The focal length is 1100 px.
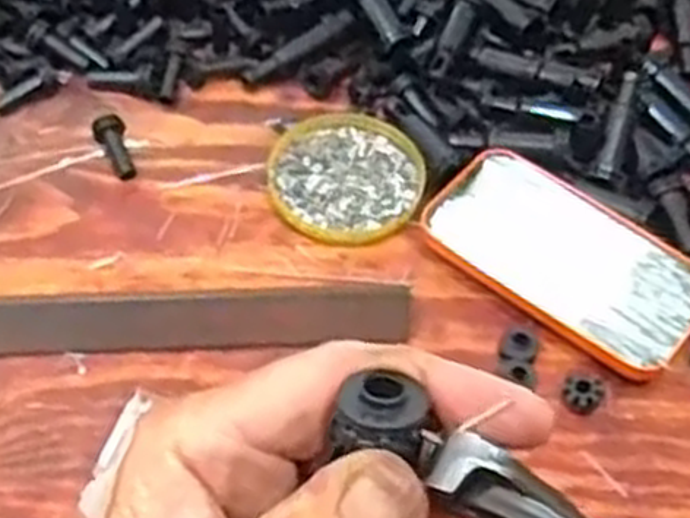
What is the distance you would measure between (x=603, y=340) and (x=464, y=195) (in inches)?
4.28

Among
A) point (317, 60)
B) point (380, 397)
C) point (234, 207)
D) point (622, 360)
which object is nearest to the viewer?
point (380, 397)

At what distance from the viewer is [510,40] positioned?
0.66m

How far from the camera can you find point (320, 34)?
66.0 centimetres

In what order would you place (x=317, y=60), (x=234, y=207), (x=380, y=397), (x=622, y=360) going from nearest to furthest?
(x=380, y=397), (x=622, y=360), (x=234, y=207), (x=317, y=60)

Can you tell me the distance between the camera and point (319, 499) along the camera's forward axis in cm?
22.2

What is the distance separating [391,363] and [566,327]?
0.34 m

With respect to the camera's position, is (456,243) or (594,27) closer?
(456,243)

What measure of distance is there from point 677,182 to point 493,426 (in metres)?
0.41

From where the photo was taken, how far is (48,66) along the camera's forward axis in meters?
0.64

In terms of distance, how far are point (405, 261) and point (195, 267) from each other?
0.363ft

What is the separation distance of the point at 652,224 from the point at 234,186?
22.7 cm

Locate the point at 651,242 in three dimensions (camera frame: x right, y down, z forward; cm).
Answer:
(16.2, -0.9, 58.1)

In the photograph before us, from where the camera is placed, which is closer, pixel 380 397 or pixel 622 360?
pixel 380 397

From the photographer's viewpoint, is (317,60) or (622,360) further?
(317,60)

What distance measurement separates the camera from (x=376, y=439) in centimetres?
21.9

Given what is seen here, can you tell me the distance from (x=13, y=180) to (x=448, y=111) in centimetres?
24.6

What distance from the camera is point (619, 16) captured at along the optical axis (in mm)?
682

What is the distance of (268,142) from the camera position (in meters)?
0.62

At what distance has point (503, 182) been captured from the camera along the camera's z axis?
598 millimetres

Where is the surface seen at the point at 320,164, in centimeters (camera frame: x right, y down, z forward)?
(-1.3, -5.2, 60.7)

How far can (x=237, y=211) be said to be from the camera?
0.59 m

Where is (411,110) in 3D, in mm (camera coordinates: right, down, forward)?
(38, -85, 632)
